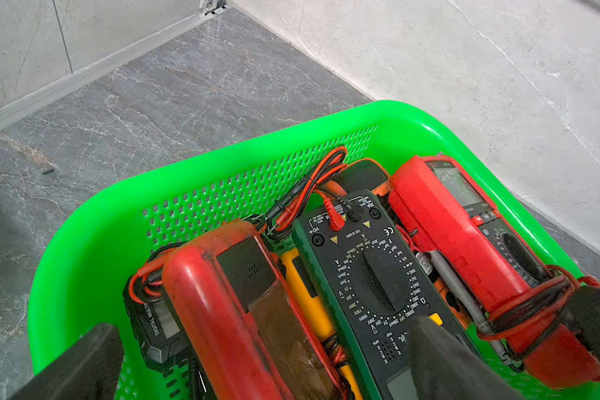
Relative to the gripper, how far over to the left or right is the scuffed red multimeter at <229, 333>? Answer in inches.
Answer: left by 0.7
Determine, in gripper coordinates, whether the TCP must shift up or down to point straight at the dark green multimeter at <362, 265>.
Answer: down
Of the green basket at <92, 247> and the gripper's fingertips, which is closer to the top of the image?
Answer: the green basket at <92, 247>
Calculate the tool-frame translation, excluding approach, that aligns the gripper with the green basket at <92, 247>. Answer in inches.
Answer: left by 4.0, then down by 1.3
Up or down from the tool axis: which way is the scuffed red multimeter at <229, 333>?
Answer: down
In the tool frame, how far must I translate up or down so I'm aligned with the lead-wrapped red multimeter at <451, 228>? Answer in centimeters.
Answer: down by 6.5
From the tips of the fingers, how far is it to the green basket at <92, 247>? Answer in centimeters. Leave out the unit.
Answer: 13.3
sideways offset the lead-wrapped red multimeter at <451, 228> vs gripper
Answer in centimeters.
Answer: right by 15.1
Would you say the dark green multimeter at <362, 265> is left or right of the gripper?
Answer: right
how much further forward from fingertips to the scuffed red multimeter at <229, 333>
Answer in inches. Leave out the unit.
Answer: 1.6
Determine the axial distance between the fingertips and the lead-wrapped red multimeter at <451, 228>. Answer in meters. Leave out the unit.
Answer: 0.137
